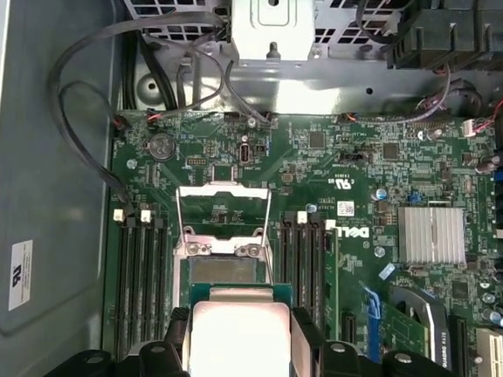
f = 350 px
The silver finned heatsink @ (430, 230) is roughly 5 cm across.
